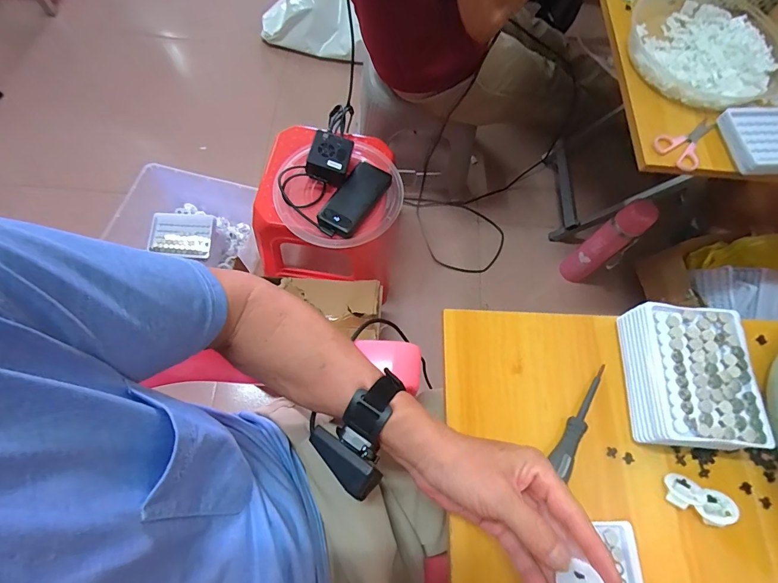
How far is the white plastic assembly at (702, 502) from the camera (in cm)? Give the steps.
Edges: (663, 482), (740, 516)
True span parallel to the image plane ≈ 7.9 cm
Span in the image = sqrt((740 - 663)^2 + (516 - 482)^2) = 84 px
Focal length ≈ 390 px
Depth = focal length * true span / span in the image = 390 * 7.9 / 84 = 36.7 cm
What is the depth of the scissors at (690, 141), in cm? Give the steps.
Edges: (706, 119), (685, 172)
True span parallel to the image plane ≈ 7.8 cm
Span in the image = sqrt((706 - 685)^2 + (172 - 119)^2) = 57 px
Depth = focal length * true span / span in the image = 390 * 7.8 / 57 = 53.4 cm
